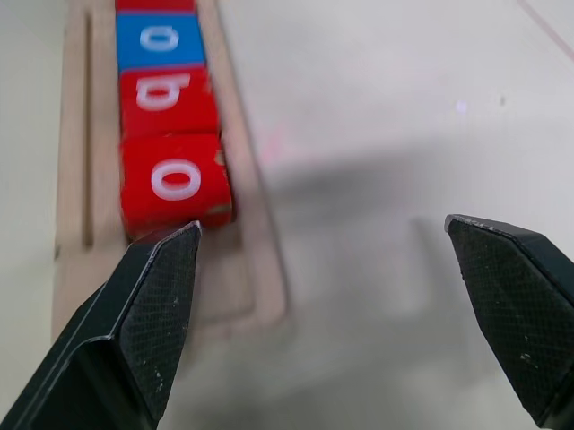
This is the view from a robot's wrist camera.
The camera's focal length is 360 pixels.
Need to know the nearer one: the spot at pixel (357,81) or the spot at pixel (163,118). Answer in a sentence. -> In this photo, of the spot at pixel (357,81) and the spot at pixel (163,118), the one closer to the camera is the spot at pixel (163,118).
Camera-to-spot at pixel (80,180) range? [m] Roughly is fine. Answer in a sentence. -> From the lens, the spot at pixel (80,180) is about 0.11 m away.
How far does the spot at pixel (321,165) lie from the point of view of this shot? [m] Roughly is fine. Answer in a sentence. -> Relative to the camera, the spot at pixel (321,165) sits at a depth of 0.13 m.
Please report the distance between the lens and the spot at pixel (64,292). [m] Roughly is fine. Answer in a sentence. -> From the viewpoint of this photo, the spot at pixel (64,292) is 0.09 m away.
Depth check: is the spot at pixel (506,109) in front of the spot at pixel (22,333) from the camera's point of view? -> no
